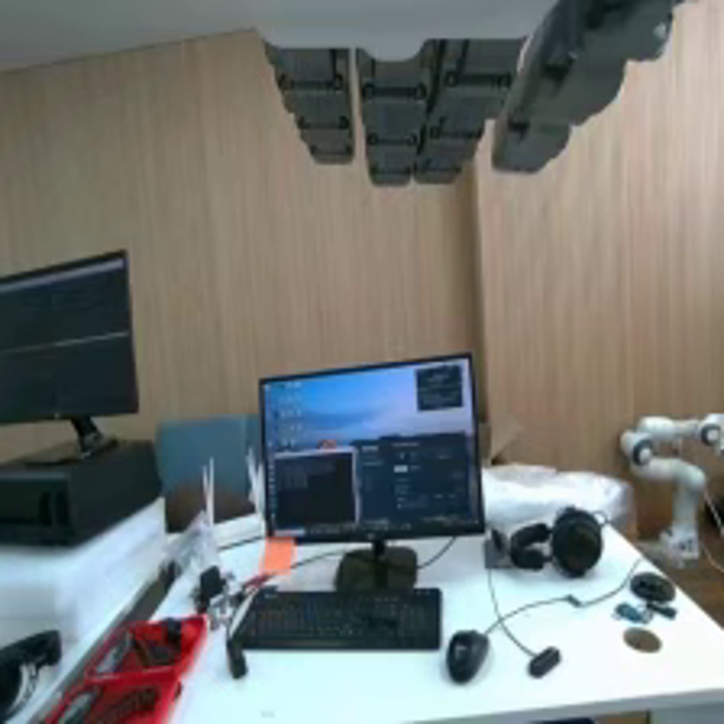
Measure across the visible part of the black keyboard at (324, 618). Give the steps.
Physical span ≈ 42.6 cm
Endpoints: (244, 618), (437, 618)
Apparent span = 437 - 244 = 193 px
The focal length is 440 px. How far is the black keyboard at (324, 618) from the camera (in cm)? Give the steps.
Distance = focal length · physical span / apparent span = 440 · 42.6 / 193 = 97.1 cm
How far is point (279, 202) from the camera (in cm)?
280.3
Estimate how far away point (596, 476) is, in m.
1.198
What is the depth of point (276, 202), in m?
2.804
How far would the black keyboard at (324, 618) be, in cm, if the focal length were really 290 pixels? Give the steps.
Distance = focal length · physical span / apparent span = 290 · 42.6 / 193 = 64.0 cm
